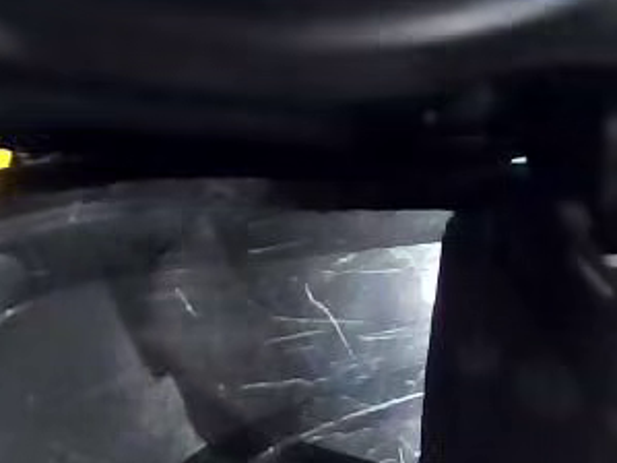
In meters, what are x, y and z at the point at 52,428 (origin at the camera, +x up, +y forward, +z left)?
(-0.030, 0.088, 0.039)

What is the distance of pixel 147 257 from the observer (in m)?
0.082

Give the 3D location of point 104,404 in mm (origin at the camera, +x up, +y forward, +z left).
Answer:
(-26, 90, 31)

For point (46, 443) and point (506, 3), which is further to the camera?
point (46, 443)

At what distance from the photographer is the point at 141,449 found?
9.3 cm

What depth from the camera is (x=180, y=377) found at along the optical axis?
92 mm

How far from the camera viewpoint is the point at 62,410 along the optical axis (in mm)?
88

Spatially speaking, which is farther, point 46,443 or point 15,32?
point 46,443

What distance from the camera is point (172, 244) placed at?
8.2 cm

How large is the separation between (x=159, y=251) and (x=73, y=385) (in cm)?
2.6

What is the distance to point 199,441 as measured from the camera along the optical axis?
95 mm

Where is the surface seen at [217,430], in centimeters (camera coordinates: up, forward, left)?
(-3.2, 9.6, 1.5)

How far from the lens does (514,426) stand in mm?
61

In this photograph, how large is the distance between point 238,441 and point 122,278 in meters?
0.034

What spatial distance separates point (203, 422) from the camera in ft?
0.312

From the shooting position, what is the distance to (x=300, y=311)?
0.093 m

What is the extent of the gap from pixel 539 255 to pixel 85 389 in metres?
0.066

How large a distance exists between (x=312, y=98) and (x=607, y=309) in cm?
3.0

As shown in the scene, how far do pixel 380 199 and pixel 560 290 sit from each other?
22 mm
